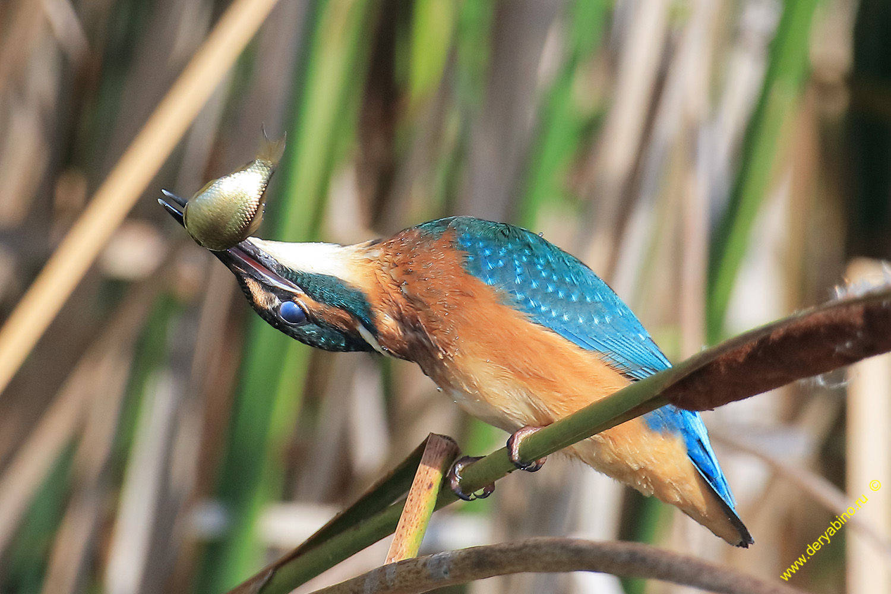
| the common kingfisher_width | 4 cm |
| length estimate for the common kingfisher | 16 cm |
